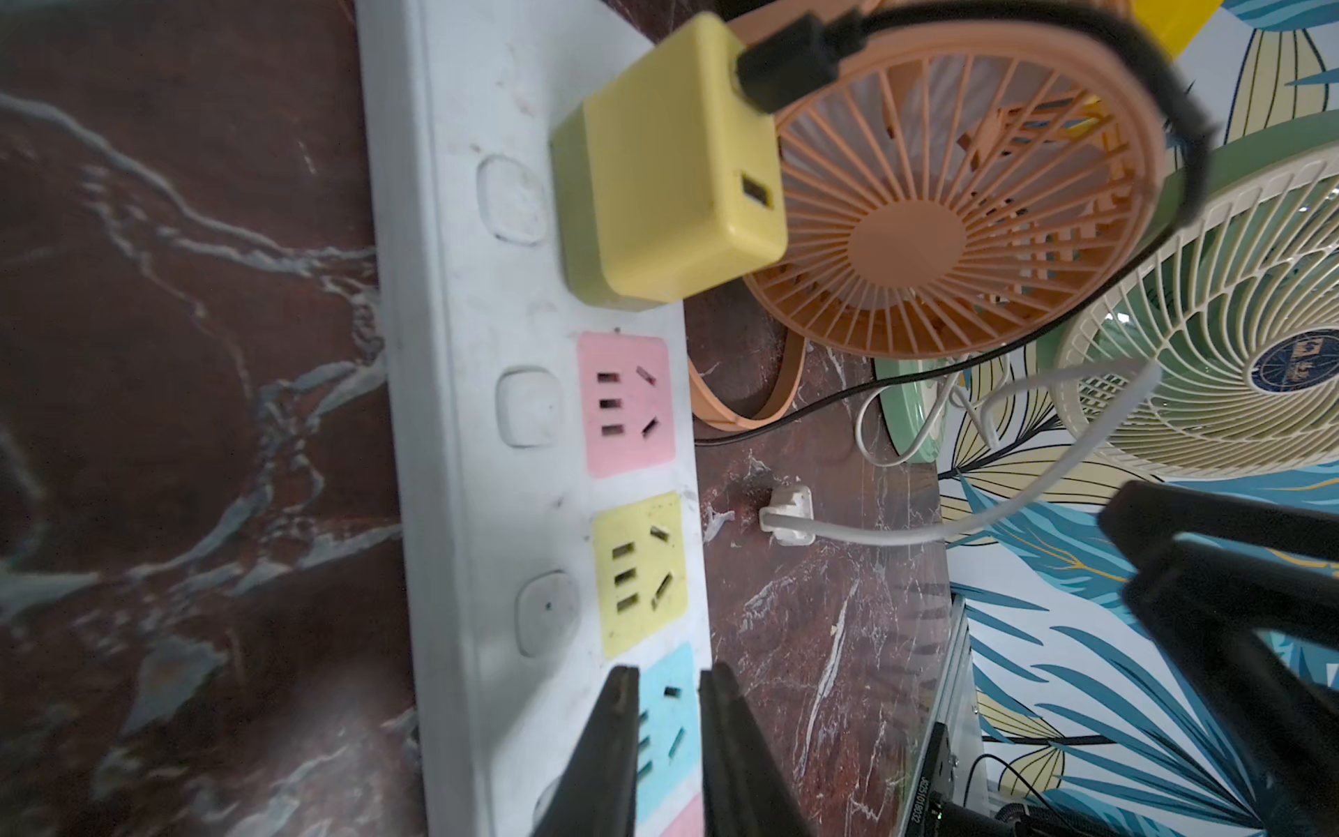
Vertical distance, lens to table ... 11.9 cm
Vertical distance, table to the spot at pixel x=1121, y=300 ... 15.3 cm
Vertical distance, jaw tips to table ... 5.5 cm
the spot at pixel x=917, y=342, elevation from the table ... 7.6 cm
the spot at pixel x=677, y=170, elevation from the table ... 6.6 cm
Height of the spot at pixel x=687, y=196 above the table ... 6.8 cm
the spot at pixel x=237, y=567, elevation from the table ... 0.0 cm
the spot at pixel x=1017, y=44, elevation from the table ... 11.6 cm
